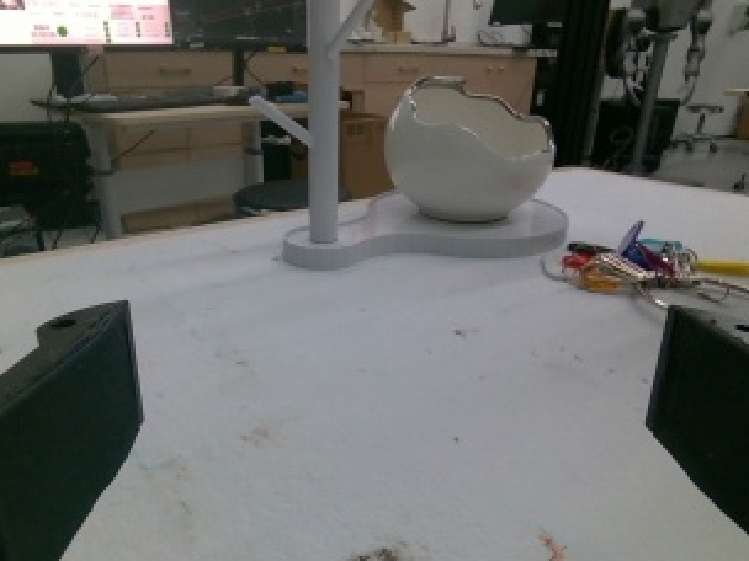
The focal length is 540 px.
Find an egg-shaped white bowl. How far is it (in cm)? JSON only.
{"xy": [469, 148], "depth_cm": 38.0}
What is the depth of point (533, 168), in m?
0.397
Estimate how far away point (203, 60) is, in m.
2.244
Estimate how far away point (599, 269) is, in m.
0.343
